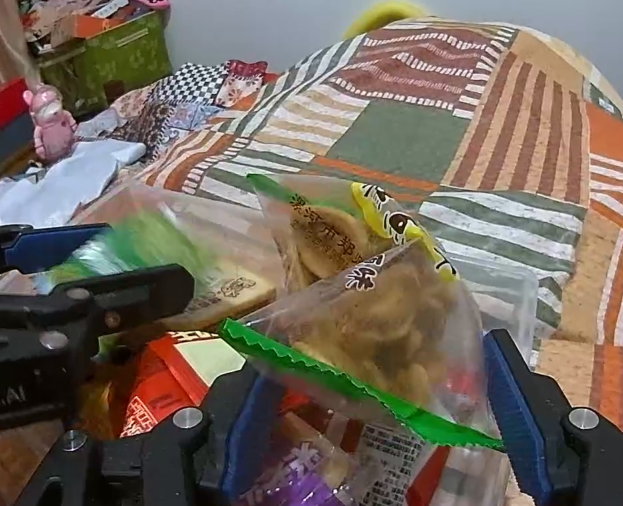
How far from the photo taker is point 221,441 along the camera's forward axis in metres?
0.075

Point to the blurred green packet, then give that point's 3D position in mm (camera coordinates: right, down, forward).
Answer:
(148, 244), at (-68, -3, 163)

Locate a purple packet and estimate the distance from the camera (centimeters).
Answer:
(295, 490), 9.9 centimeters

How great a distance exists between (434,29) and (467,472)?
528 millimetres

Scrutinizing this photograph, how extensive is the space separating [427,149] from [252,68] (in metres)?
0.701

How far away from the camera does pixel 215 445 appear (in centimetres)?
7.5

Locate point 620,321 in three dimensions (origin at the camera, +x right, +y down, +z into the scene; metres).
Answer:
(0.209, 0.050, 0.222)

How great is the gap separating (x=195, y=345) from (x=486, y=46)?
496 millimetres

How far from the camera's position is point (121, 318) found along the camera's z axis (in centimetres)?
11.5

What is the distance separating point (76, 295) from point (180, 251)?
0.065 meters

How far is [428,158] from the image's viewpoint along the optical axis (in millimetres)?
347

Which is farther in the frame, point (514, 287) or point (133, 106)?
point (133, 106)

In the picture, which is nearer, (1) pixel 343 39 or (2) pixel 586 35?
(2) pixel 586 35

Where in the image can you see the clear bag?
(388, 323)

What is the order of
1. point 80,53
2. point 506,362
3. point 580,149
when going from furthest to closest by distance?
point 80,53, point 580,149, point 506,362

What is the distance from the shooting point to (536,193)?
289 millimetres

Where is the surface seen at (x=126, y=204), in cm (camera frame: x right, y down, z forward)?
(-12.4, -3.1, 25.3)

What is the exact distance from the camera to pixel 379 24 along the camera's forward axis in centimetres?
125.4

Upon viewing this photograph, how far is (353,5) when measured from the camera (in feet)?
4.127

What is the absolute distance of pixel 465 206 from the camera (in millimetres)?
291
